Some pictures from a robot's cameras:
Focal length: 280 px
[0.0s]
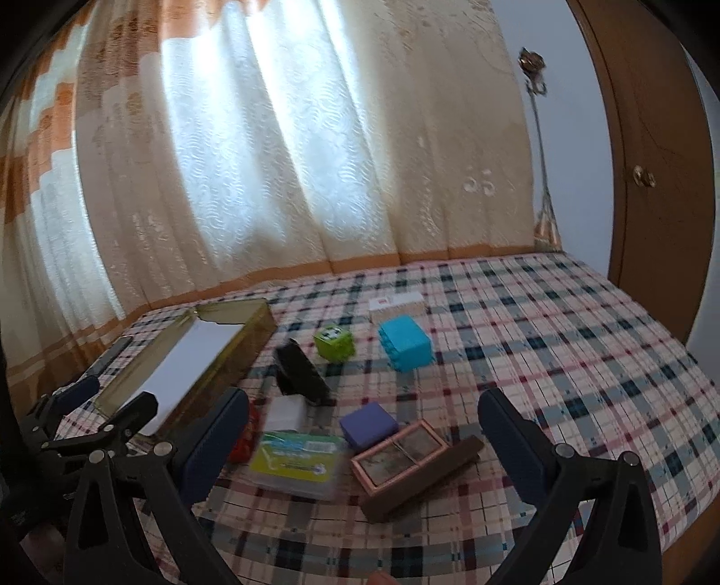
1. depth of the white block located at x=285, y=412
Close to 247 millimeters.
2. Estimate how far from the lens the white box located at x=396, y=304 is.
The white box located at x=396, y=304 sits about 383 millimeters away.
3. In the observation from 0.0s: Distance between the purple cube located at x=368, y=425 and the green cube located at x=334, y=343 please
About 123 millimeters apart.
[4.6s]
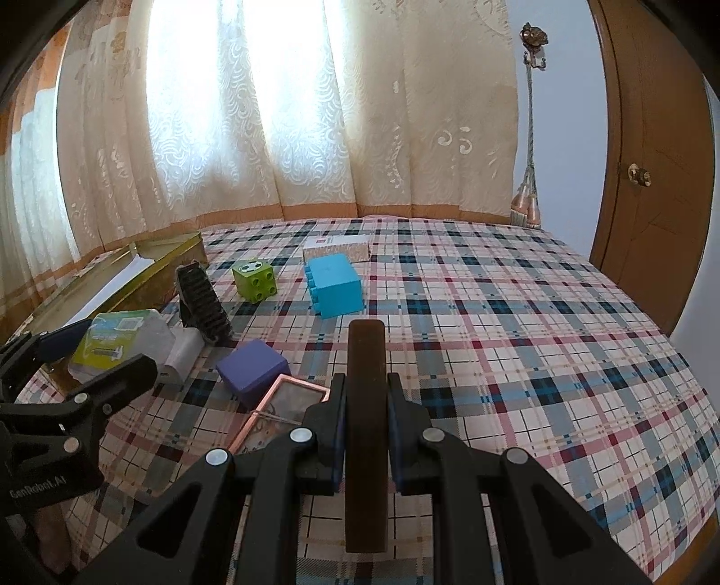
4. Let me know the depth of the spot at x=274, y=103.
I'd estimate 377 millimeters.
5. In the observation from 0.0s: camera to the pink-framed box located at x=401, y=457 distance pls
Looks like 190 millimeters.
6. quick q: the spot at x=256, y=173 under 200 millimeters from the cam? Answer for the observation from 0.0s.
nope
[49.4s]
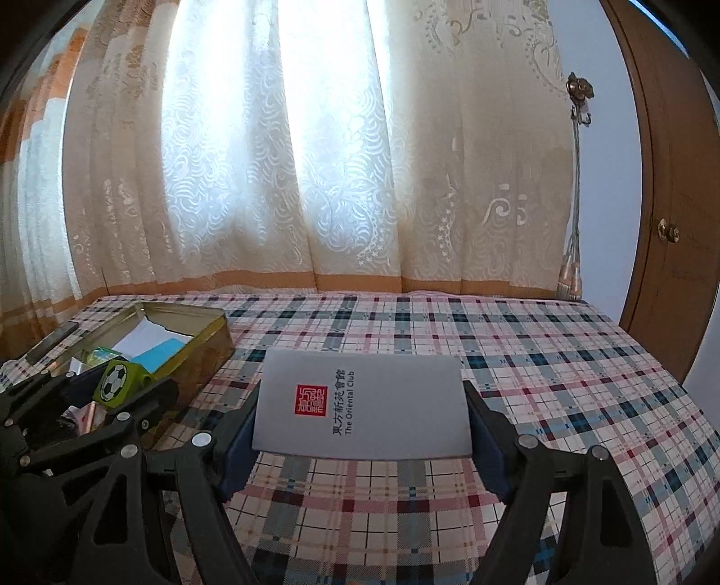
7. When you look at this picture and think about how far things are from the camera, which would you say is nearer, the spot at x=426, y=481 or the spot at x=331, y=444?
Going with the spot at x=331, y=444.
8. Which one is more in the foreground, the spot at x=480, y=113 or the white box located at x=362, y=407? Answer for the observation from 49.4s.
The white box located at x=362, y=407 is in front.
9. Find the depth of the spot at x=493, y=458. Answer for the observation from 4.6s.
63 millimeters or so.
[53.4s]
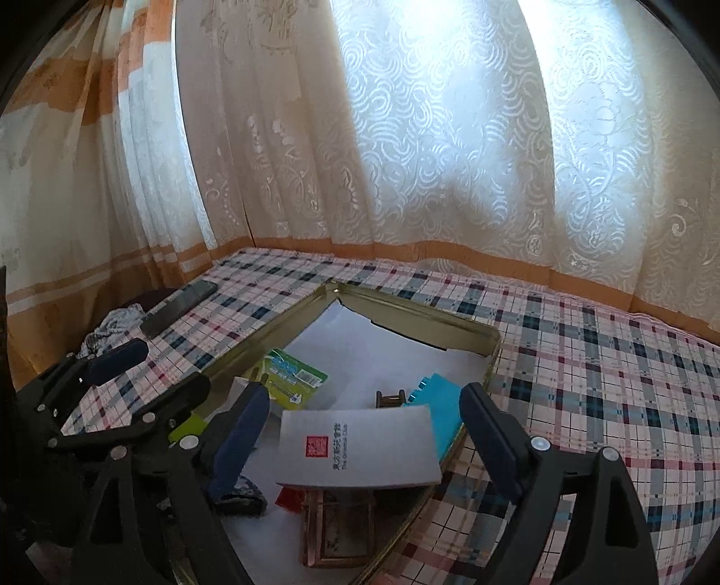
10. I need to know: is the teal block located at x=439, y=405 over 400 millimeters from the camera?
nope
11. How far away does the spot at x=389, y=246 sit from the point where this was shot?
Around 439 millimeters.
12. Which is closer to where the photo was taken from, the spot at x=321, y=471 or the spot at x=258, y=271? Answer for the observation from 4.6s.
Closer: the spot at x=321, y=471
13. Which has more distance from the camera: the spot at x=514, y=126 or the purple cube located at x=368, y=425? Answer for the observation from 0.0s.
The spot at x=514, y=126 is further away.
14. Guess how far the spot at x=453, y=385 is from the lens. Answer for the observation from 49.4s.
It's 96 millimeters away.
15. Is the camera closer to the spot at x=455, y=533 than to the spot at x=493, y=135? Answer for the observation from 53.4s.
yep
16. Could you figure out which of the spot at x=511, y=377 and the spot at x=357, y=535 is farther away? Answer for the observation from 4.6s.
The spot at x=511, y=377 is deeper.
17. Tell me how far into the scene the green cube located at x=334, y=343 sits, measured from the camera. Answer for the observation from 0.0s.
It's 322 millimeters away.
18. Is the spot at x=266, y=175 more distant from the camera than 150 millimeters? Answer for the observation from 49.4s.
yep
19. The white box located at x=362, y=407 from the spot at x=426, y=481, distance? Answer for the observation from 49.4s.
119 millimeters
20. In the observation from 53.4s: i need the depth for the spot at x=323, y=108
323 millimeters or so.
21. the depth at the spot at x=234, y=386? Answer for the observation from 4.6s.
Somewhere near 154 millimeters.
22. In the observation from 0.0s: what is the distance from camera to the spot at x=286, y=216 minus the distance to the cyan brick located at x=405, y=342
Close to 234 millimeters.
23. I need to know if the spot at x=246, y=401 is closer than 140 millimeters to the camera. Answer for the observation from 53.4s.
yep
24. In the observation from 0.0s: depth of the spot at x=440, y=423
229 millimeters from the camera.
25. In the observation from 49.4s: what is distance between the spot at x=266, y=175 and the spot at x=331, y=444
About 416 millimeters apart.
